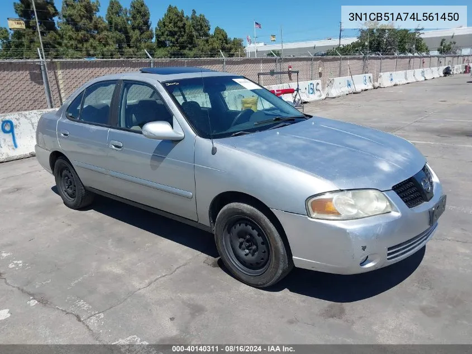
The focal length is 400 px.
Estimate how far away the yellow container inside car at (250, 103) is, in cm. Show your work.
Edges: (241, 103), (257, 103)
Physical span: about 17.0 cm
Apparent span = 257 - 241 = 16 px
Distance = focal length * physical span / apparent span = 400 * 17.0 / 16 = 425.0 cm
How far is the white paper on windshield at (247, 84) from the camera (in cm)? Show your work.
Edges: (232, 79), (261, 87)
Physical span: about 34.8 cm
Apparent span = sqrt((261 - 232)^2 + (87 - 79)^2) = 30 px
Distance = focal length * physical span / apparent span = 400 * 34.8 / 30 = 464.0 cm
